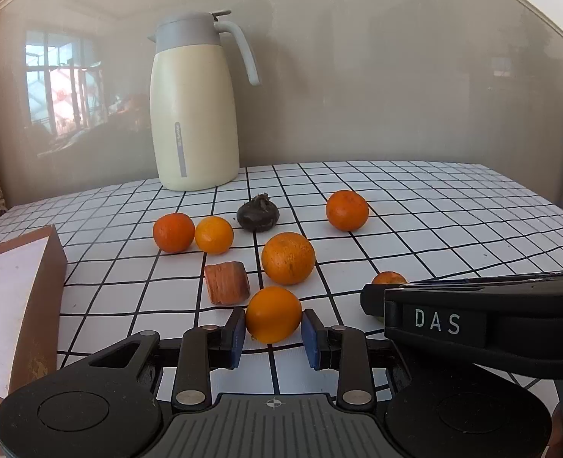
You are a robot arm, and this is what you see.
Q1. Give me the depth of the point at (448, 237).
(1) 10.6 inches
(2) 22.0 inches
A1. (1)

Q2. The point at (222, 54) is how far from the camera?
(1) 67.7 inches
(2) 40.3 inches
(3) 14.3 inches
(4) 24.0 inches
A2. (3)

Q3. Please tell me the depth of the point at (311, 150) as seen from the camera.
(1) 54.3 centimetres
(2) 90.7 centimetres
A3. (1)

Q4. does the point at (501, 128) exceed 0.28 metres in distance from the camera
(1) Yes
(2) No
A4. (1)

